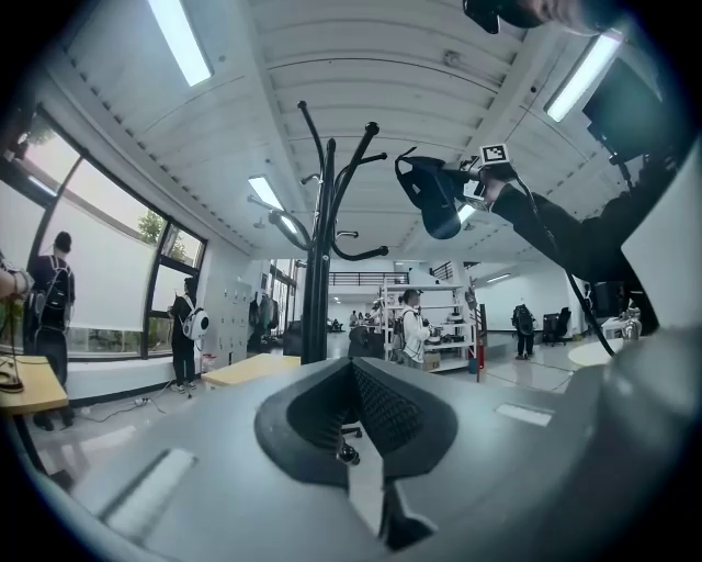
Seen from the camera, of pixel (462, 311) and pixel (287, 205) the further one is pixel (462, 311).
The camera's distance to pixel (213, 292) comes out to 2.46 m.
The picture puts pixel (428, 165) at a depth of 0.40 m.
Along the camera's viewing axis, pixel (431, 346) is 2.87 m out.
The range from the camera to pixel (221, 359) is 2.29 m.
